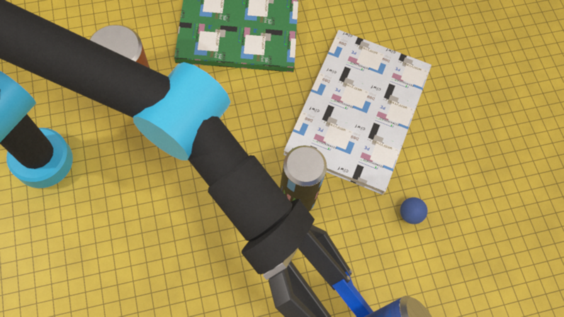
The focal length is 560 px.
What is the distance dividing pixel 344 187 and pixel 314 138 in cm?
8.3

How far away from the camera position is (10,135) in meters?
0.664

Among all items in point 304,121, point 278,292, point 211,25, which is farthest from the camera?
point 211,25

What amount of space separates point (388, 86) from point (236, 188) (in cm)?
43.6

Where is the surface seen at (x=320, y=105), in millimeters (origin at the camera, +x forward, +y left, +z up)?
(841, -57, 80)

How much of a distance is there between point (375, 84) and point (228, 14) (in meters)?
0.259

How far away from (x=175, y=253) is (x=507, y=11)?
0.672 metres

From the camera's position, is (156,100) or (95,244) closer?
(156,100)

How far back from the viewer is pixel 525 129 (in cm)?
86.1

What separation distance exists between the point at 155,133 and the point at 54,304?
0.361 metres

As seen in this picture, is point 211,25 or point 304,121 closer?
point 304,121

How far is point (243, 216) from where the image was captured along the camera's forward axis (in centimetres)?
50.3

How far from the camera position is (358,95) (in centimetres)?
85.1

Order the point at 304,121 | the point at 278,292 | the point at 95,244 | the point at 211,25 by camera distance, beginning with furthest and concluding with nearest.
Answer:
the point at 211,25, the point at 304,121, the point at 95,244, the point at 278,292

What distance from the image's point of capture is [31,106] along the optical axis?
0.653m

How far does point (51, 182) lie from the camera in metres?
0.774

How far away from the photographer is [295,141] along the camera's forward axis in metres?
0.816

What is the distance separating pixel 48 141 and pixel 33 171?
45 mm

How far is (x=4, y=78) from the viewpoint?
622 mm

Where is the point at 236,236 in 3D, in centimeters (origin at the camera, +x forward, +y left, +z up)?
(77.6, 6.2, -10.8)

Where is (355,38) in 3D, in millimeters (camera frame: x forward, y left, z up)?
(889, -117, 190)

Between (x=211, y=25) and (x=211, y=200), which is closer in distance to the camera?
(x=211, y=200)

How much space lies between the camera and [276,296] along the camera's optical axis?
477 mm
